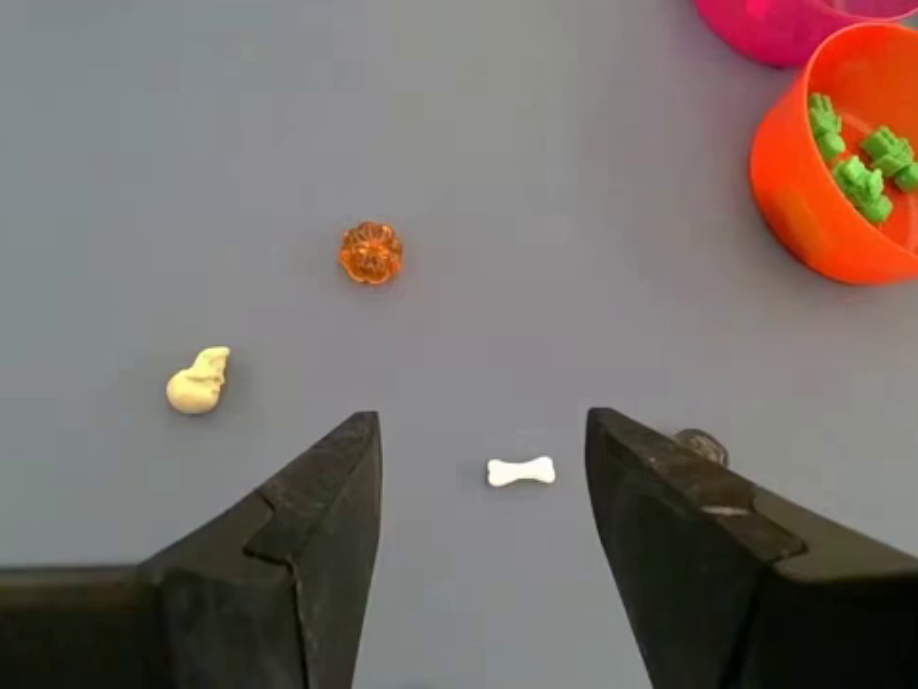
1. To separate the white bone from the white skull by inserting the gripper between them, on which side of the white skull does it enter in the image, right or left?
Right.
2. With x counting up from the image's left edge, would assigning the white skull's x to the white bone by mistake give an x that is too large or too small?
Too small.
